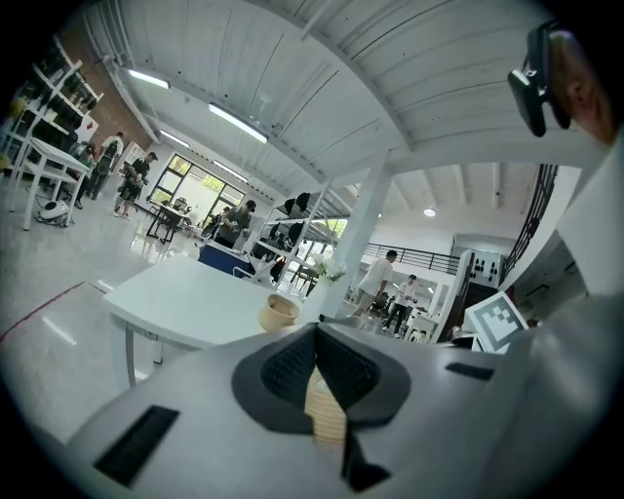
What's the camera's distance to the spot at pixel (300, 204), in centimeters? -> 171.0
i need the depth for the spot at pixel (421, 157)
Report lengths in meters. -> 1.267
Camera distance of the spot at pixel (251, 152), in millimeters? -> 3133
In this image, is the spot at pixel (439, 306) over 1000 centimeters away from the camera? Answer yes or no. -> No
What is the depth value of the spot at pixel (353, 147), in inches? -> 76.1
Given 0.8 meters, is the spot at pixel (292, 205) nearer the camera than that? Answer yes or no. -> No
